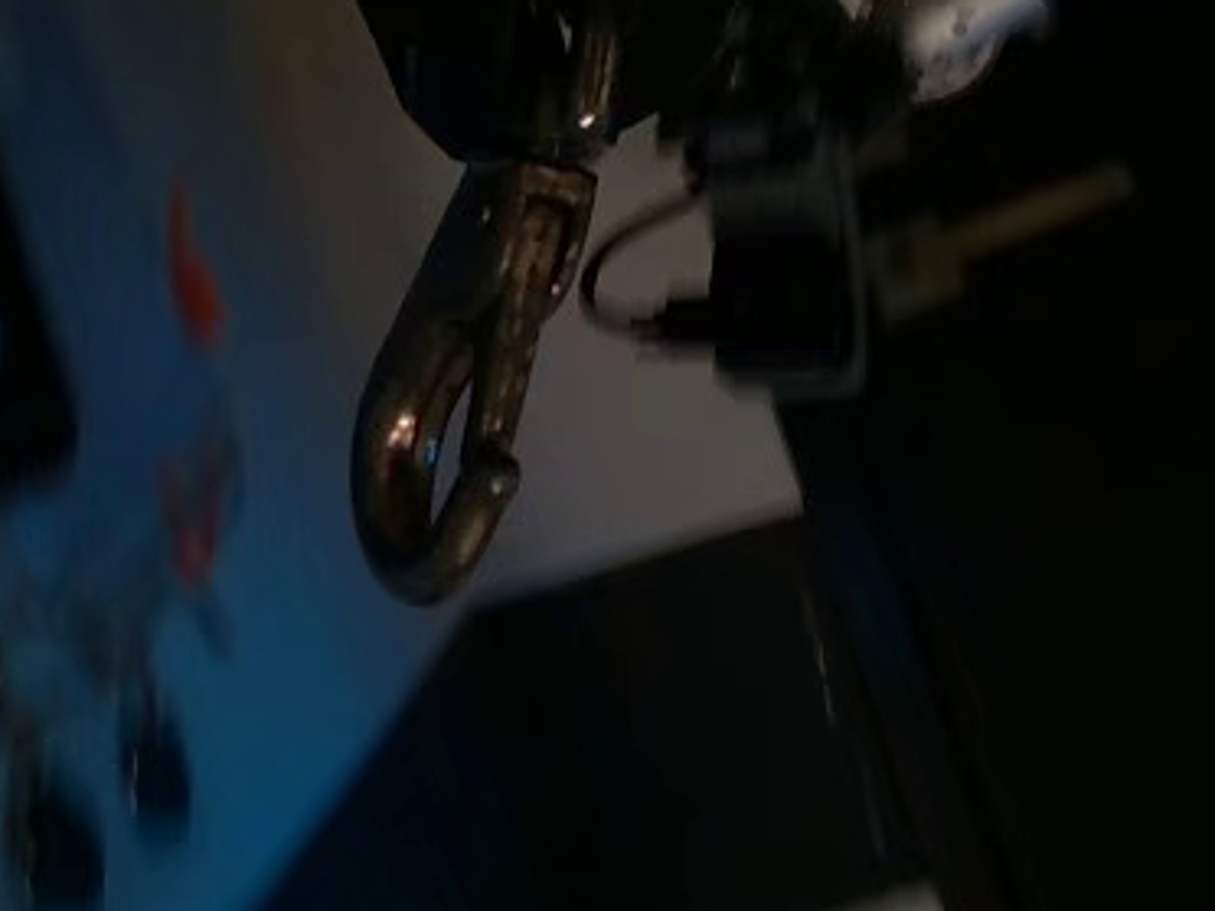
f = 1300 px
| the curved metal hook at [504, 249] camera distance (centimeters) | 9.6 |
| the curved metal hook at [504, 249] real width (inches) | 0.4 |
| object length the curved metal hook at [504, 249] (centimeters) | 3.2 |
